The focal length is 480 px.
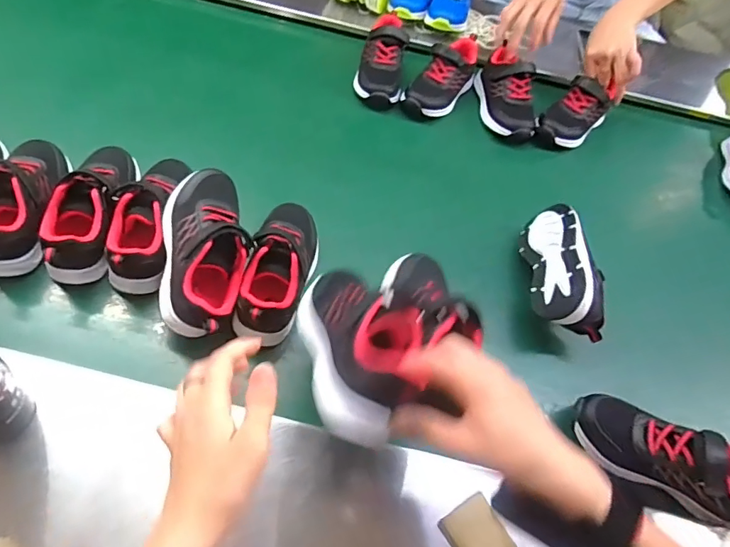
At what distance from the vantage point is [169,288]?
488 millimetres

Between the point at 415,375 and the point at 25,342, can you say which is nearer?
the point at 415,375

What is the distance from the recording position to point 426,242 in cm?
69.6

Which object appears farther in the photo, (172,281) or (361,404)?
(172,281)

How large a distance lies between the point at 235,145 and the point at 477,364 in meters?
0.537

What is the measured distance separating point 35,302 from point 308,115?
48.8 centimetres

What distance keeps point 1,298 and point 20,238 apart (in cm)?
7.3

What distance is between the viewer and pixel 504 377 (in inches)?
14.52

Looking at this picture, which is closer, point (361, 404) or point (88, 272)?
point (361, 404)

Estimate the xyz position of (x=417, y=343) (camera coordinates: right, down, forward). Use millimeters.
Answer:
(41, 58, 394)

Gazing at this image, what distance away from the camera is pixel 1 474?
1.363 feet

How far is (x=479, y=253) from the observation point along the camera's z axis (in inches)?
26.89

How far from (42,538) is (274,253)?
372mm

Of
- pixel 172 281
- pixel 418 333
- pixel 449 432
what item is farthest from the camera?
pixel 172 281

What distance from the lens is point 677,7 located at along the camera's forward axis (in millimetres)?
1696

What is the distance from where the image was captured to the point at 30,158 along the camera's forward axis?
542 millimetres

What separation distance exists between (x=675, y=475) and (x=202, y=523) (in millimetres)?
461

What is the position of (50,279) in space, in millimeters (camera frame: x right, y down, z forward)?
(-364, 7, 516)

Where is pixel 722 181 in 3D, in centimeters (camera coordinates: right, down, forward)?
(60.3, -15.4, 88.8)

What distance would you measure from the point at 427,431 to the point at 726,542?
0.366 meters

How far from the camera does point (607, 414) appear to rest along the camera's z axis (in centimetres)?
52.6

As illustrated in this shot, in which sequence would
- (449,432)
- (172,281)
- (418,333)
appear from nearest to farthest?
(449,432) < (418,333) < (172,281)

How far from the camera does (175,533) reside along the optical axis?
0.892 feet
